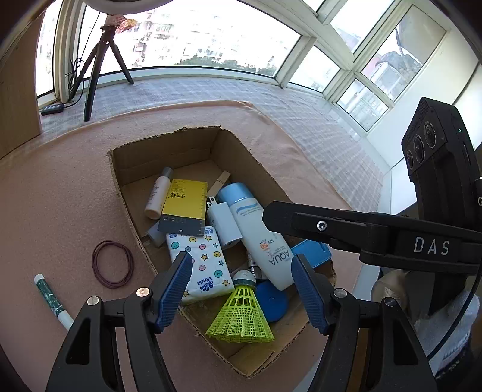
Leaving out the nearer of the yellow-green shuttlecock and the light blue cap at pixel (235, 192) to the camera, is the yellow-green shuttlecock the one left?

no

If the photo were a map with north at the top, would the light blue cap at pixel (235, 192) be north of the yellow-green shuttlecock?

yes

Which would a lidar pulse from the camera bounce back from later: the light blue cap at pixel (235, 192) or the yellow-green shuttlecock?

the light blue cap

